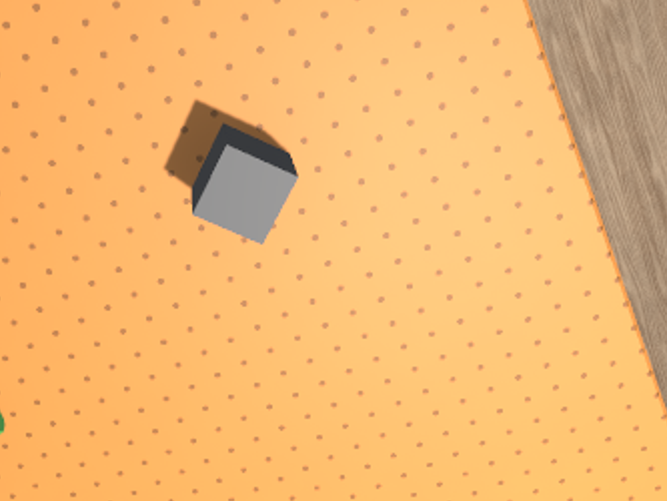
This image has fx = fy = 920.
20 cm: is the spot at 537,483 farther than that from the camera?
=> Yes
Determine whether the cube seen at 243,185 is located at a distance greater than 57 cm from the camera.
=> No
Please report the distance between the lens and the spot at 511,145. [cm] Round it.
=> 38 cm
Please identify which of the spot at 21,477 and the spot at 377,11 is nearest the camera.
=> The spot at 377,11
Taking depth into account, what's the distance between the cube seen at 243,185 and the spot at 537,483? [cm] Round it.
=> 22 cm
